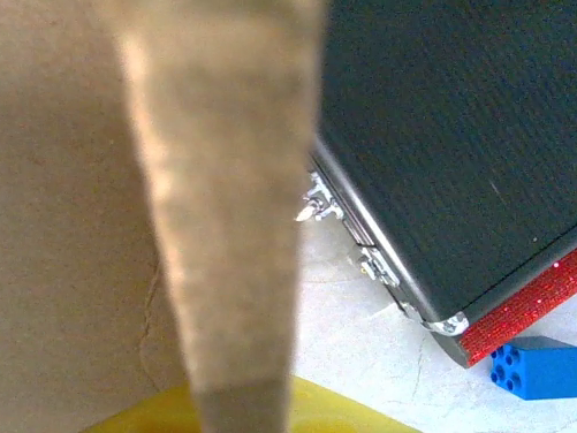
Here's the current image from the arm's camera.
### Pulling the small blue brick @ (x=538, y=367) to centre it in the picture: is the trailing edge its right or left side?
Right

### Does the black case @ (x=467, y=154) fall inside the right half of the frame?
Yes

